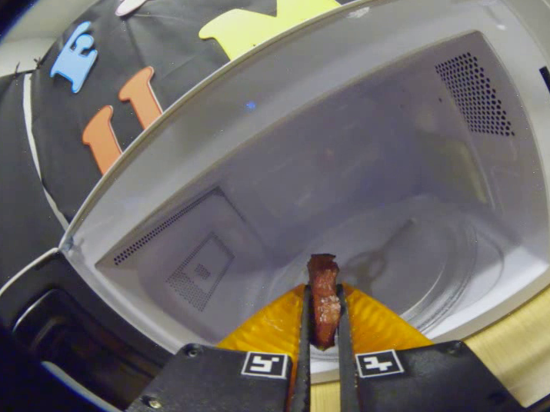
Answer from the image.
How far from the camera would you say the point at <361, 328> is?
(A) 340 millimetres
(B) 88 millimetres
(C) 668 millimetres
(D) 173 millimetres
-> B
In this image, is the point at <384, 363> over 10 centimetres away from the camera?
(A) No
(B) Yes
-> A
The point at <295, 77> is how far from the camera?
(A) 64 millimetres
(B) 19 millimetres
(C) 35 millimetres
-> A
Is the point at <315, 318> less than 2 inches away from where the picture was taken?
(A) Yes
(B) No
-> B
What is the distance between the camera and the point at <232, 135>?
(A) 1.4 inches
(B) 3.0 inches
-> B
